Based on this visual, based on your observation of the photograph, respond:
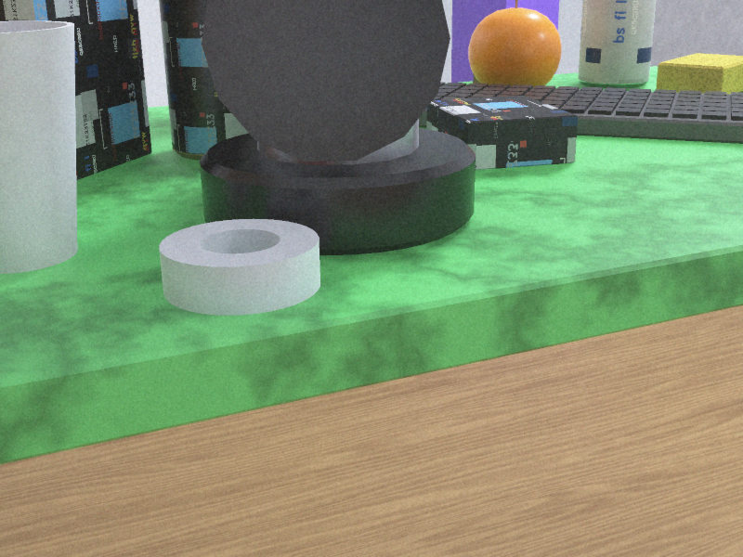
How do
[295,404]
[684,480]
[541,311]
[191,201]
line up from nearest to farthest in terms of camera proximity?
[541,311], [191,201], [684,480], [295,404]

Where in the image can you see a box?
(507, 130)

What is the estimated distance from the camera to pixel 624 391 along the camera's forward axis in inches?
83.66

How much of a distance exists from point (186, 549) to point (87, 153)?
1.187 meters

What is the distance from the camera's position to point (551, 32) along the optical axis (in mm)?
785

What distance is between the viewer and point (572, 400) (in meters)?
2.086

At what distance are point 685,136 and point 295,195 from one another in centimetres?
34.1

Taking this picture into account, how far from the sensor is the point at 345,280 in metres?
0.372

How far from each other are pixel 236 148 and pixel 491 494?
1.400 m

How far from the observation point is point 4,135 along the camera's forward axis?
0.363m

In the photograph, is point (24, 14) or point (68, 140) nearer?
point (68, 140)

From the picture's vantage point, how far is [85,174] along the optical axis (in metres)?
0.549

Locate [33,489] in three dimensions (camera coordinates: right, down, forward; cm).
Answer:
(-65.6, 41.0, 177.4)

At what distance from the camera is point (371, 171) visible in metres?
0.402

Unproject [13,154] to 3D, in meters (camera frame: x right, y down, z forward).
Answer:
(-0.144, -0.050, 0.367)

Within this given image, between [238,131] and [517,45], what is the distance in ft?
0.991

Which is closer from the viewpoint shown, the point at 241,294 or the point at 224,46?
the point at 241,294

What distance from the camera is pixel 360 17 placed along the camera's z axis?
376 mm
